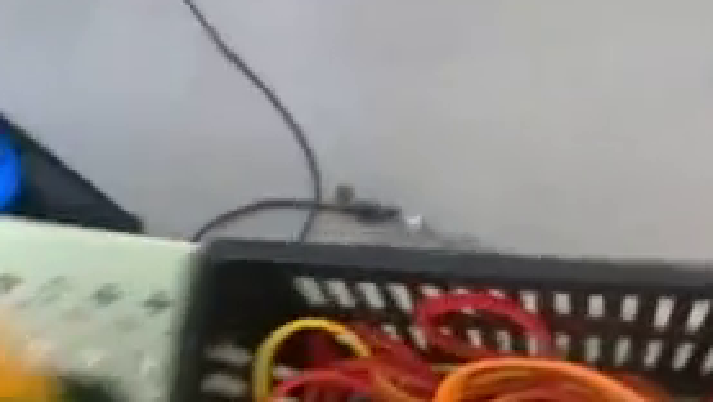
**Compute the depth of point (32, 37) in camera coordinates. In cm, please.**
Close to 158.6cm.

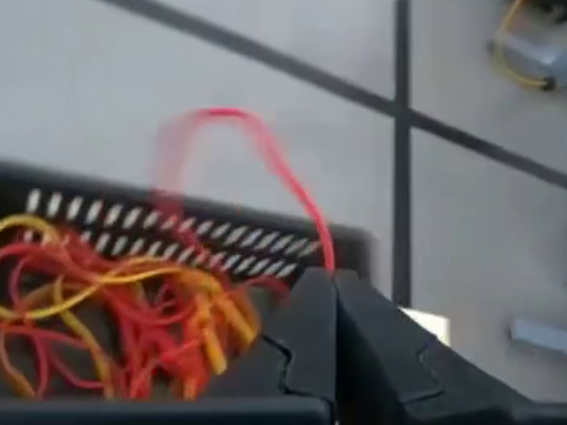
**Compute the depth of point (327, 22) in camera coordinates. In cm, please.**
Close to 178.8cm.

